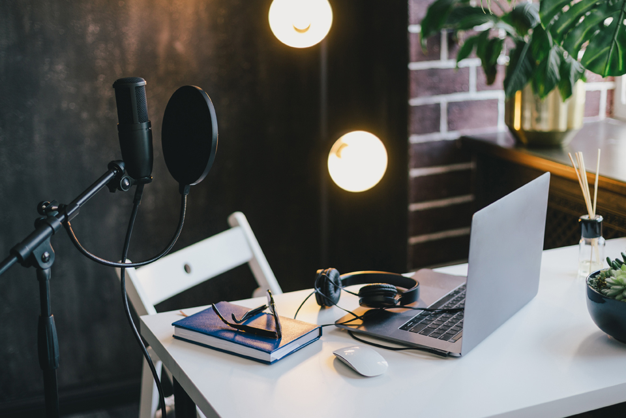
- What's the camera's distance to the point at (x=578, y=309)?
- 1.53 m
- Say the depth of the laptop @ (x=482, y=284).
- 1.37 m
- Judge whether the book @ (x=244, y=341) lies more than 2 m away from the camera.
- no
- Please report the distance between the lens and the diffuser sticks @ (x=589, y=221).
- 1.64 m
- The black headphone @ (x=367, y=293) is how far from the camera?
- 1.52 m
